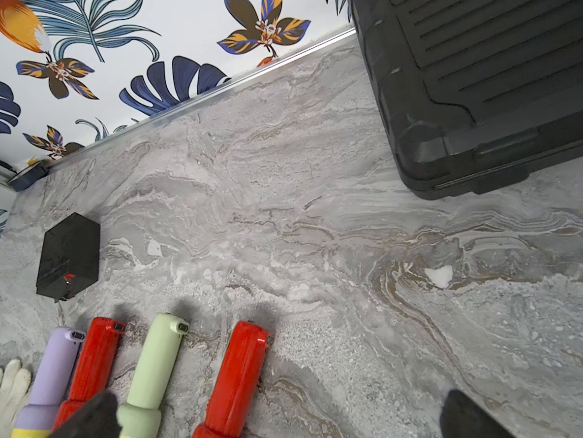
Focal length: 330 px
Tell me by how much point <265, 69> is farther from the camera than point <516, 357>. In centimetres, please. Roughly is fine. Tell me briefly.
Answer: My estimate is 27 cm.
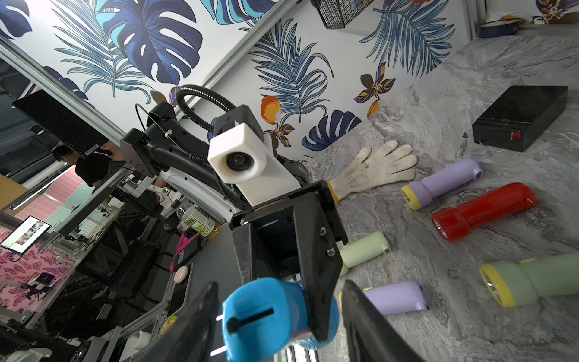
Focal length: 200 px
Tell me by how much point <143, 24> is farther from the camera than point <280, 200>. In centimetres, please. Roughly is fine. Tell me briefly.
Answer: My estimate is 35 cm.
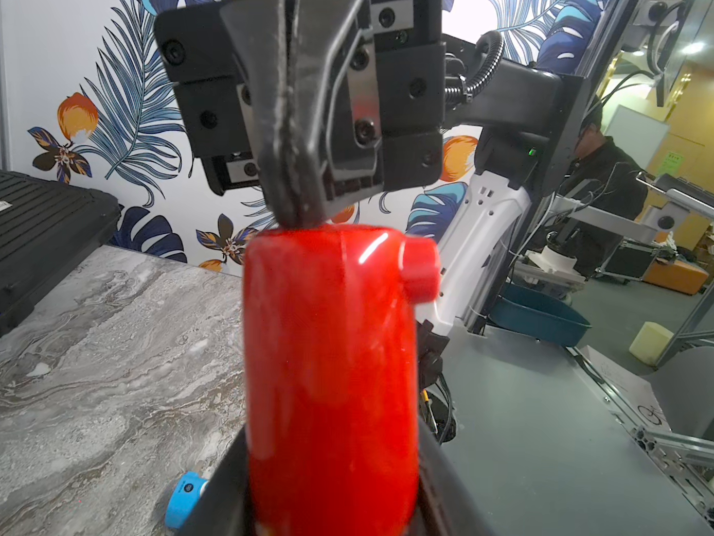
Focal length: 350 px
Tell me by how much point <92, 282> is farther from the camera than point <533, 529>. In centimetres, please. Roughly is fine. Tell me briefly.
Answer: My estimate is 10 cm.
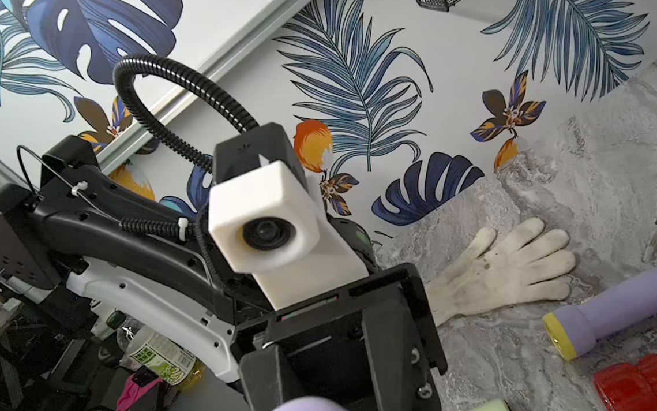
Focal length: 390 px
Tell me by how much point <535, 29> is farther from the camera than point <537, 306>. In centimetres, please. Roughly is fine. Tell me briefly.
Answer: My estimate is 20 cm.
